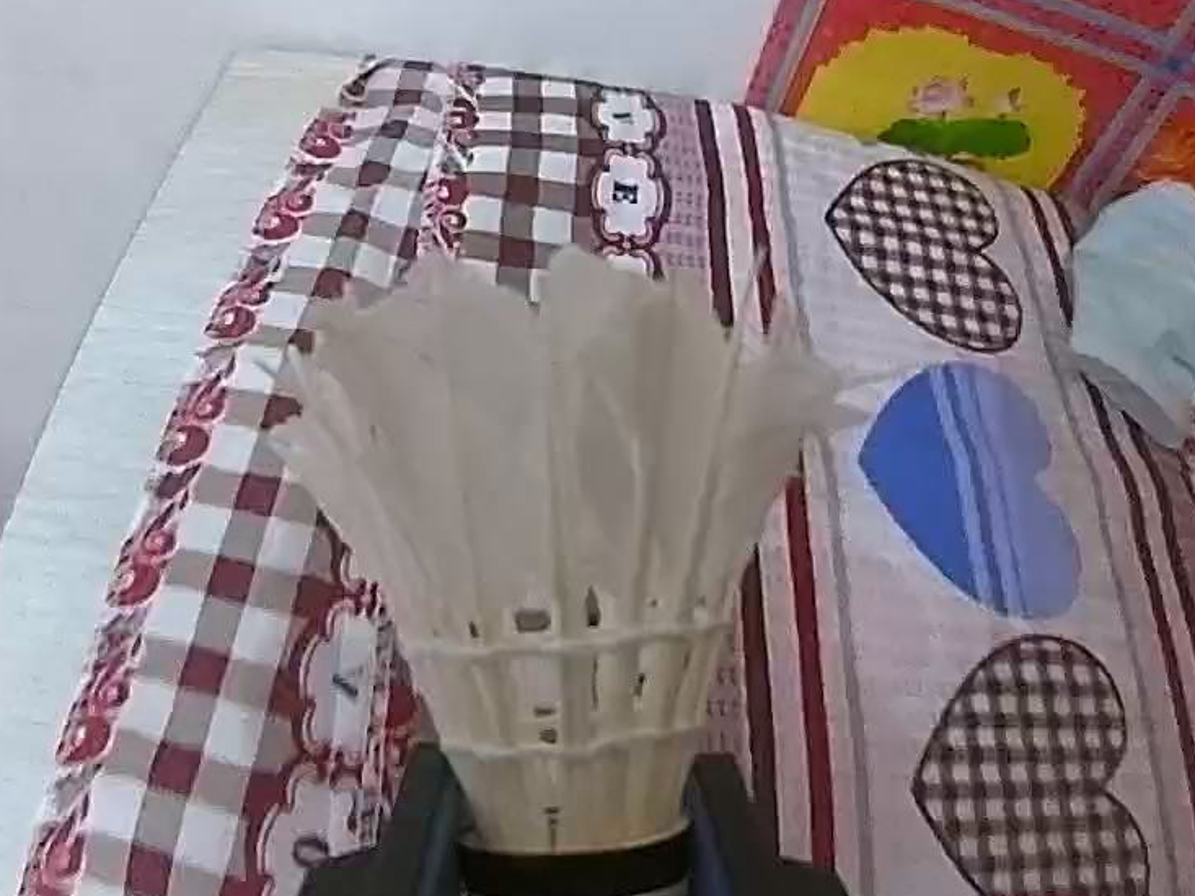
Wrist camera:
Q: How wide do my fingers need to spread to hold the white feather shuttlecock at (553, 486)? Reply in plain English.
A: Close to 0.050 meters.
Q: From where this photo was taken, how far away is the white feather shuttlecock at (553, 486)? Reply in plain English.
A: Approximately 0.097 meters.
